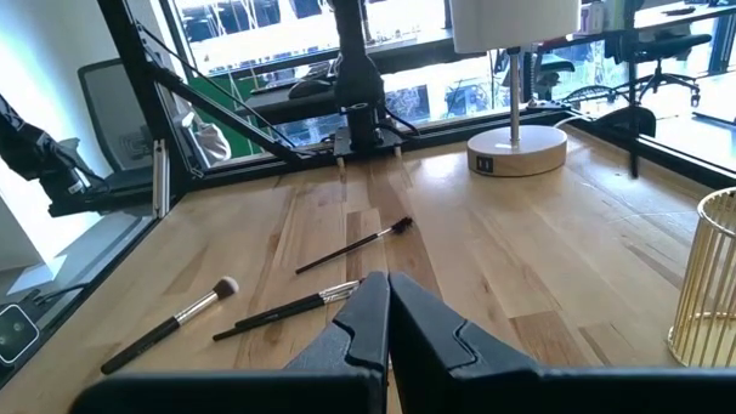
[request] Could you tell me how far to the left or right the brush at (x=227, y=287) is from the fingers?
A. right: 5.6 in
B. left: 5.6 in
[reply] B
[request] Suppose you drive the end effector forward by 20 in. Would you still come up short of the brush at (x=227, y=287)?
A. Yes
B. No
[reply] B
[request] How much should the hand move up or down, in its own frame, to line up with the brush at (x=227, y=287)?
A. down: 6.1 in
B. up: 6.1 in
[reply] A
